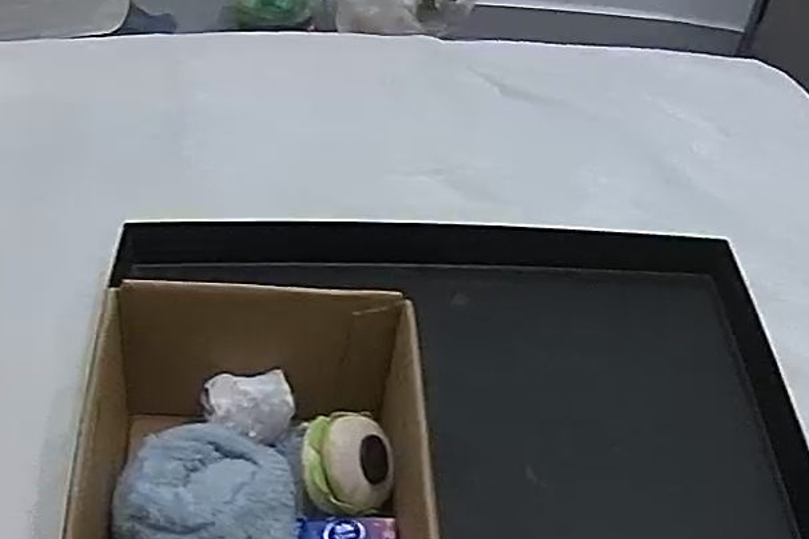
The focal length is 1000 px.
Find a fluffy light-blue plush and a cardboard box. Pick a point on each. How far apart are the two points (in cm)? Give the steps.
Fluffy light-blue plush: pixel (202, 508), depth ≈ 43.9 cm
Cardboard box: pixel (343, 346), depth ≈ 52.8 cm
Difference in the image plane ≈ 9.5 cm
Depth difference = 52.8 - 43.9 = 8.9 cm
Total distance = √(difference in the image plane² + depth difference²) = √(9.5² + 8.9²) = 13.0 cm
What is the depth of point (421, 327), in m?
0.64
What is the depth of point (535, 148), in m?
0.83
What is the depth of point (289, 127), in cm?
79.9
